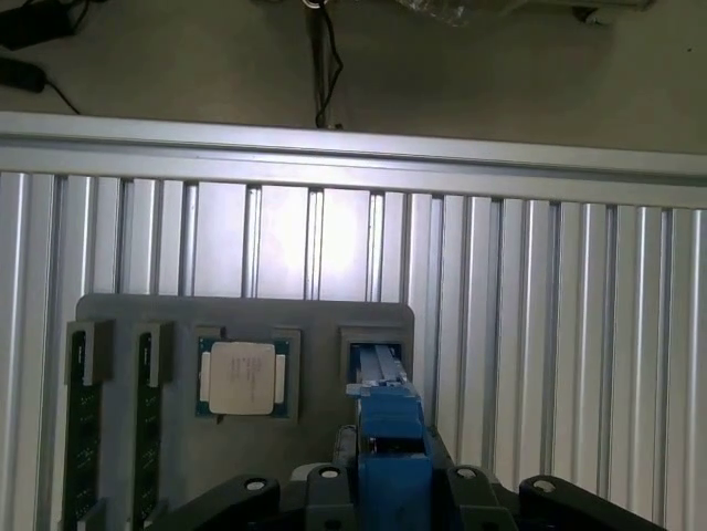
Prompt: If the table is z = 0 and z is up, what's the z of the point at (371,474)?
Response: 0.181 metres.

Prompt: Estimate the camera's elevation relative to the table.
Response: 0.284 metres.

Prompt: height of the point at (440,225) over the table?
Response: 0.000 metres.

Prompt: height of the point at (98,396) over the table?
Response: 0.021 metres.

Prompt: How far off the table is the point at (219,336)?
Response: 0.020 metres.

